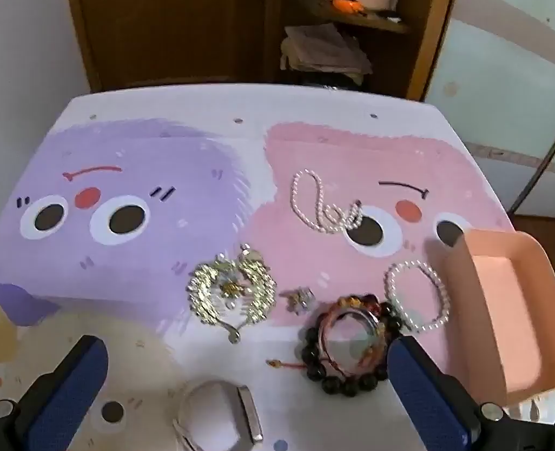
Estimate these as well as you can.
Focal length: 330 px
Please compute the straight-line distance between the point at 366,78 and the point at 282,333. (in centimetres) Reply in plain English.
Best guess: 114 cm.
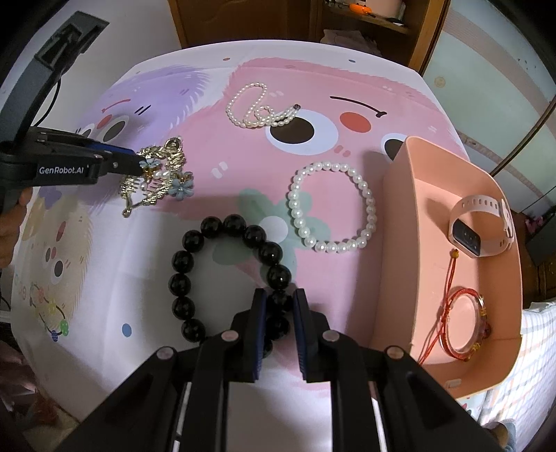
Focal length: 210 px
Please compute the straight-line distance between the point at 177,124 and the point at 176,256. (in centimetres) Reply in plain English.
Best guess: 16 cm.
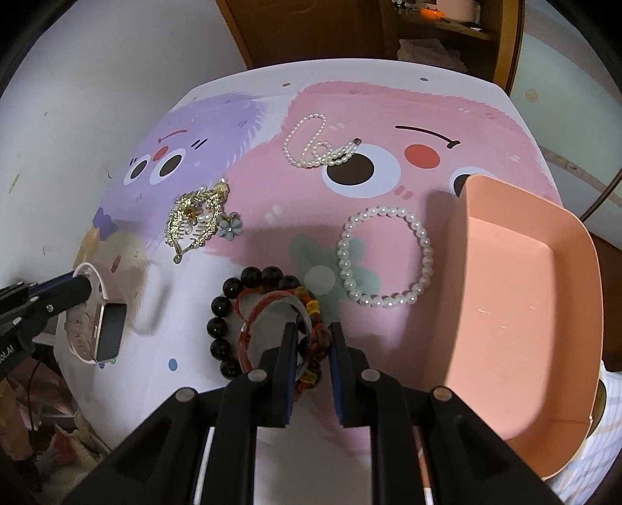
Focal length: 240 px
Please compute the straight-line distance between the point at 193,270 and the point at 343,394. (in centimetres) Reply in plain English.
Best guess: 16 cm.
